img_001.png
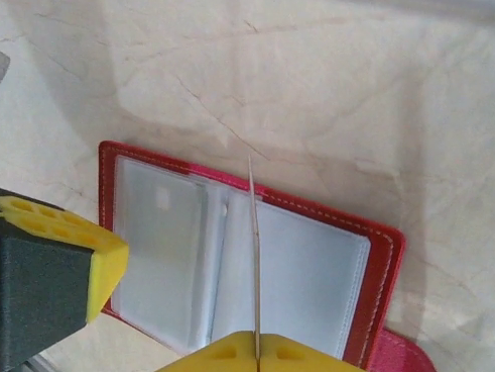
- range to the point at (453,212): 13.0 centimetres
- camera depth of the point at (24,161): 27.1 centimetres
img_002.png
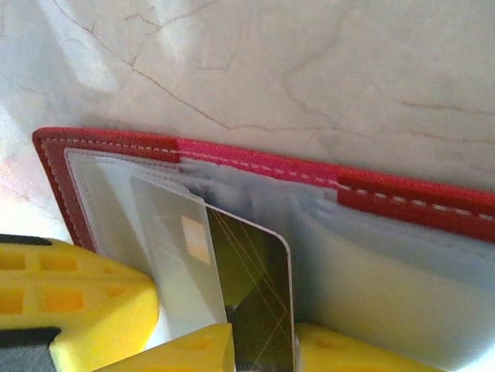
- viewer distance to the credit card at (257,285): 8.1 centimetres
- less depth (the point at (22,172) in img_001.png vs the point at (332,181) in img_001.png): the point at (332,181) in img_001.png
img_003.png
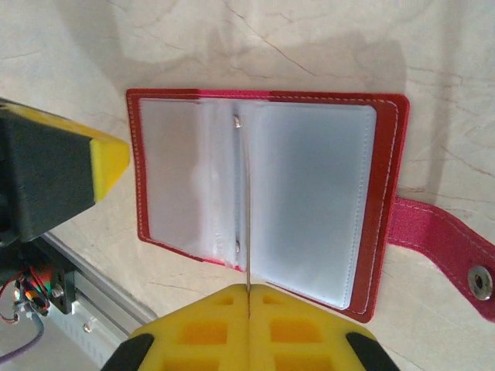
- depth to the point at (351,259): 13.6 centimetres
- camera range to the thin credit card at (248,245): 16.4 centimetres
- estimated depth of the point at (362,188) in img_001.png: 14.6 centimetres
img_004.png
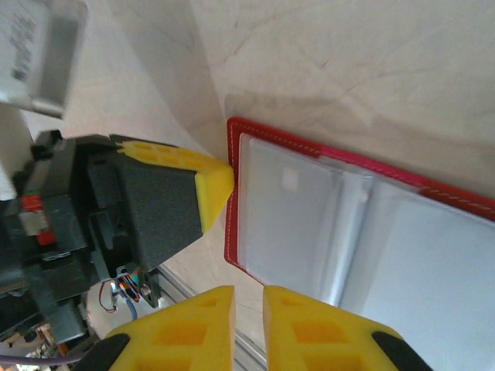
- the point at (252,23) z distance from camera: 13.7 centimetres
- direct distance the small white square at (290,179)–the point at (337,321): 8.5 centimetres
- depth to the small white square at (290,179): 14.7 centimetres
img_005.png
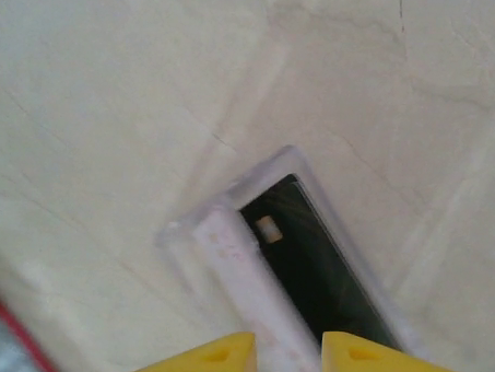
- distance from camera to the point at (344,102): 21.6 centimetres
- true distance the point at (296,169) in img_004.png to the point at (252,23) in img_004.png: 7.0 centimetres
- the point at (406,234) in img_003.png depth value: 12.6 centimetres
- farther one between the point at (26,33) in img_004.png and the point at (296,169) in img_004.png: the point at (296,169) in img_004.png
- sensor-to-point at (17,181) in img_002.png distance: 17.1 centimetres
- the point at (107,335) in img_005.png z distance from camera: 22.1 centimetres
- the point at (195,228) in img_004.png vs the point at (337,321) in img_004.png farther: the point at (195,228) in img_004.png
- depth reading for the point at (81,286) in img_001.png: 16.4 centimetres
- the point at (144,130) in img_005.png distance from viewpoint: 22.4 centimetres
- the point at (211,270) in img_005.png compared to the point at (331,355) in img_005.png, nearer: the point at (331,355) in img_005.png
